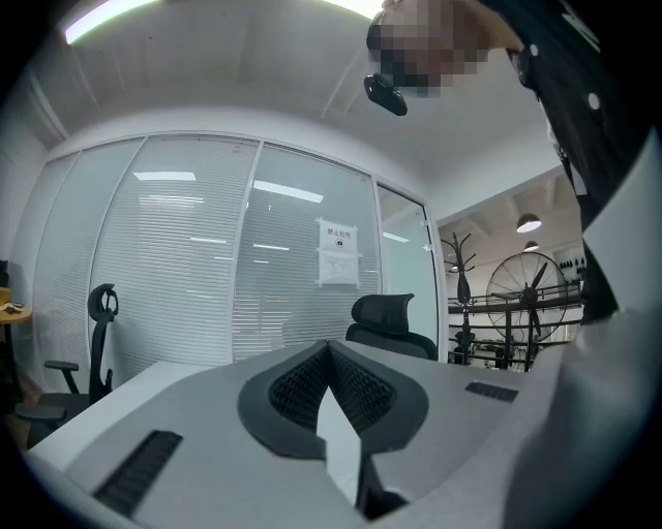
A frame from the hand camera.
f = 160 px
Range to the surface at (403, 344), in cm?
Answer: 50
Guess how far the surface at (389, 145) is from the lens. Use cm.
Answer: 173
Which has the lower depth value, the surface at (355, 170) or the surface at (265, 278)?
Answer: surface at (265, 278)
Q: distance between the surface at (312, 137) and the surface at (355, 170), in cm?
Answer: 52
Relative to the camera, is the surface at (333, 179) farther off than the surface at (233, 302)?
Answer: Yes.
